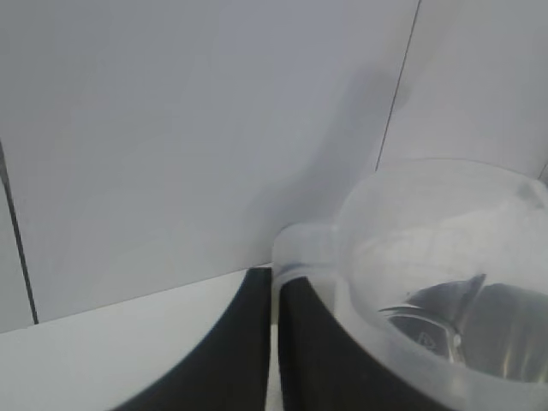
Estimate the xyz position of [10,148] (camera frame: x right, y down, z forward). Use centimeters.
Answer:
(-20.7, -3.5, 34.3)

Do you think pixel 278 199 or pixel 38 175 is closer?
pixel 38 175

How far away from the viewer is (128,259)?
44.1 cm

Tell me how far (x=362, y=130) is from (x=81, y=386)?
0.390m

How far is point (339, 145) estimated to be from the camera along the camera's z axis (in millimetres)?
523

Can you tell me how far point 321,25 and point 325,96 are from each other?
2.90 inches

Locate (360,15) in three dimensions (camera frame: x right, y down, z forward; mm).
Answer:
(85, -187, 465)

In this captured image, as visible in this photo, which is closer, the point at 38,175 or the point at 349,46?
the point at 38,175

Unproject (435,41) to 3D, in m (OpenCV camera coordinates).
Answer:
(0.189, -0.185, 0.539)

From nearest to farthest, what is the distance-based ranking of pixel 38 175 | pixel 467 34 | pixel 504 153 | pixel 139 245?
pixel 38 175, pixel 139 245, pixel 467 34, pixel 504 153

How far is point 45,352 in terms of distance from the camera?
0.395 metres

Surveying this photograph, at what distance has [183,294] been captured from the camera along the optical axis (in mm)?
482

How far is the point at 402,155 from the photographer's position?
23.47 inches

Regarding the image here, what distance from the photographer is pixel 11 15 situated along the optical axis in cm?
30.7

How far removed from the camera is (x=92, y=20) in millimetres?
333

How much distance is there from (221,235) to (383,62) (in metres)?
0.269

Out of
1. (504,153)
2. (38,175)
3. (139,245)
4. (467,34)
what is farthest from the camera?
(504,153)

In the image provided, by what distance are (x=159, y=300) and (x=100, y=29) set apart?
27.2 cm

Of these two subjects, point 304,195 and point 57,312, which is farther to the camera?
point 304,195

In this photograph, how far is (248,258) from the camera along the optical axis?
52.5 centimetres

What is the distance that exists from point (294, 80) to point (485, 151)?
0.391 metres

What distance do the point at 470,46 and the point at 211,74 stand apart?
0.362 metres

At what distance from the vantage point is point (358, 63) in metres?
0.488
